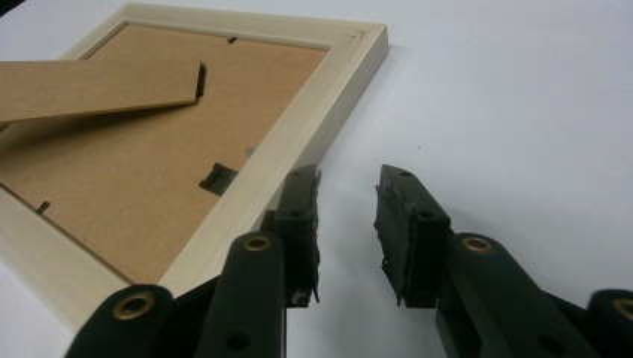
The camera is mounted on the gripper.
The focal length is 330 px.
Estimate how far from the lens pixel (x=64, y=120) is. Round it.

around 21 centimeters

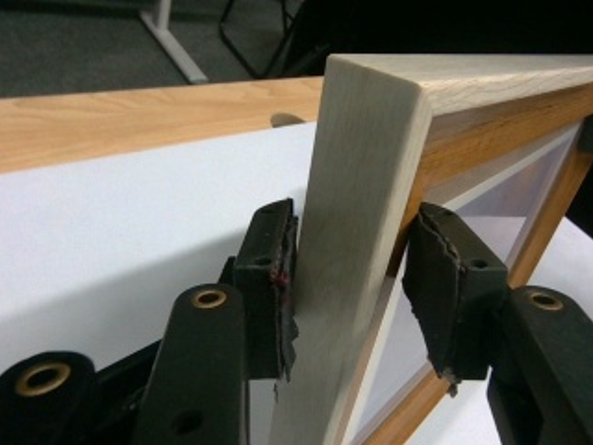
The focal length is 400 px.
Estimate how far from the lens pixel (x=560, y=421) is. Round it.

around 5 centimeters

